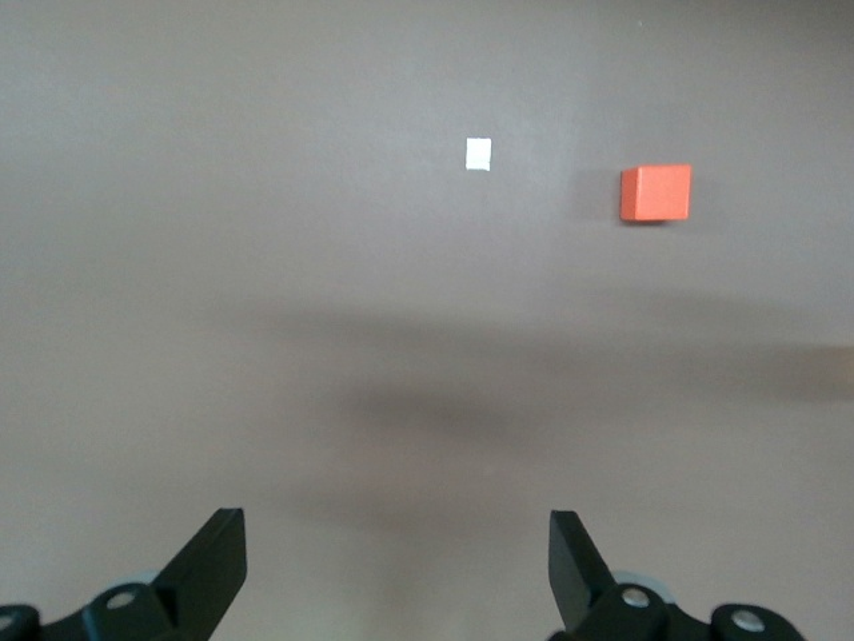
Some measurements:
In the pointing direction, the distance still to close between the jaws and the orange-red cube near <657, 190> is 0.33 m.
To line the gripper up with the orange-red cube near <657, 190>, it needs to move 0.22 m right.
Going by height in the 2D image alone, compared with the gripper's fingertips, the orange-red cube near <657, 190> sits higher.
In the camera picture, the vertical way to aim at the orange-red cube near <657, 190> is up.
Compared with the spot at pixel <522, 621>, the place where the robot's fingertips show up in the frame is higher.
